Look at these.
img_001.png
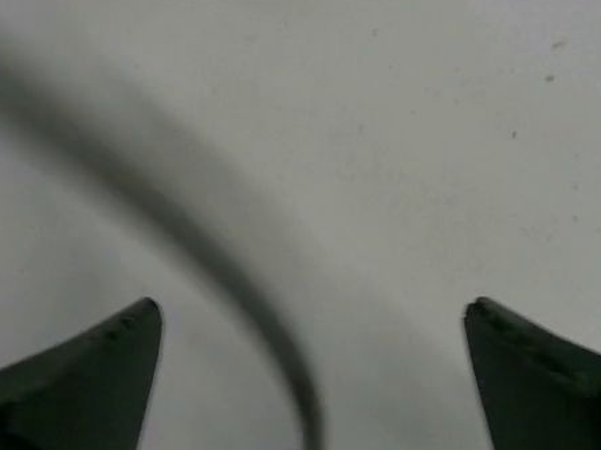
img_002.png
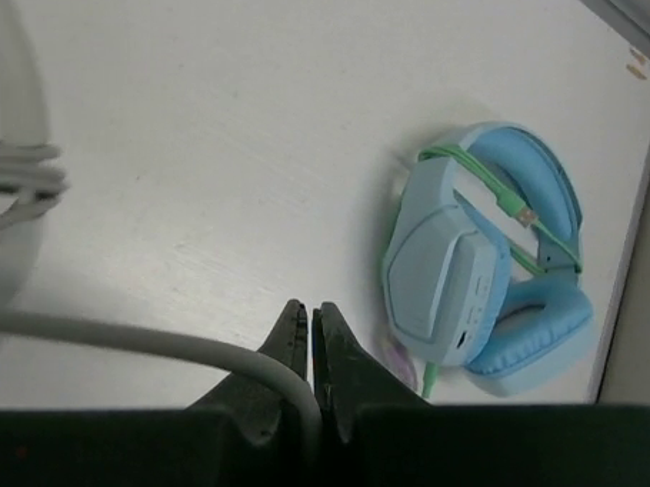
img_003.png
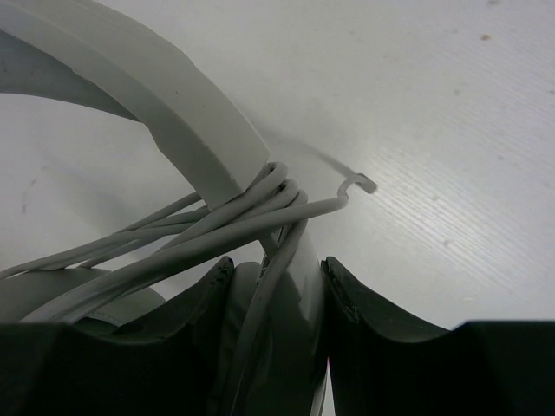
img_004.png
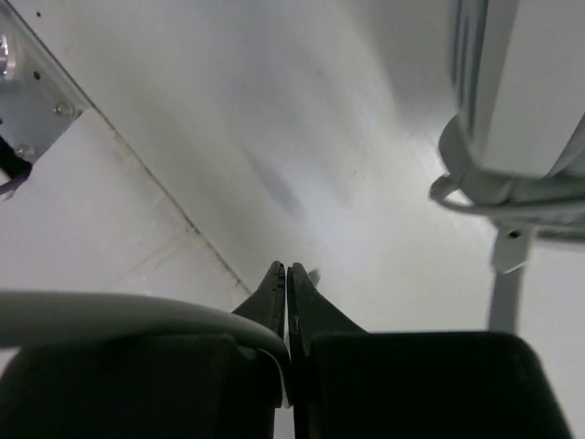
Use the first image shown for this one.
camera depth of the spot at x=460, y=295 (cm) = 30
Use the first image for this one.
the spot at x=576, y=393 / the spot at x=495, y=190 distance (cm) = 25
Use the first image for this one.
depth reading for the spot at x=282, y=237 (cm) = 35
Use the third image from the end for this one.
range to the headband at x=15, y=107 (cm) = 18
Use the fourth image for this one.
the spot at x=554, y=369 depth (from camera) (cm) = 30
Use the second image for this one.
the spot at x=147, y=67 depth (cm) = 38
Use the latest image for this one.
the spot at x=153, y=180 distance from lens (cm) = 31
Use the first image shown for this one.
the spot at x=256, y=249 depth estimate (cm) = 35
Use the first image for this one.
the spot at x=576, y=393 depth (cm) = 9
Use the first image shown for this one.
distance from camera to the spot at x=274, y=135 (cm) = 38
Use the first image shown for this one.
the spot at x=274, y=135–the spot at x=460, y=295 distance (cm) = 17
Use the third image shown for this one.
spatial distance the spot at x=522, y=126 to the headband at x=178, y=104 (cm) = 31
